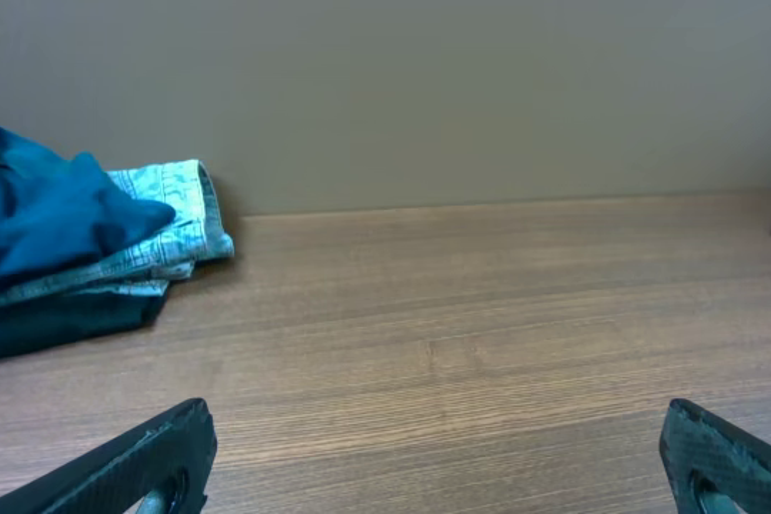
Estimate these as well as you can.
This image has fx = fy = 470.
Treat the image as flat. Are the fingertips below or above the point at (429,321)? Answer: below
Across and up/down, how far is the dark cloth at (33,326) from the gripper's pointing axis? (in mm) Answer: left: 317 mm and down: 132 mm
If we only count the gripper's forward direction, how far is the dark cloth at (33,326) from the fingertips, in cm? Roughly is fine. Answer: 22 cm
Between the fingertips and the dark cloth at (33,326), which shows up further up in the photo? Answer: the dark cloth at (33,326)
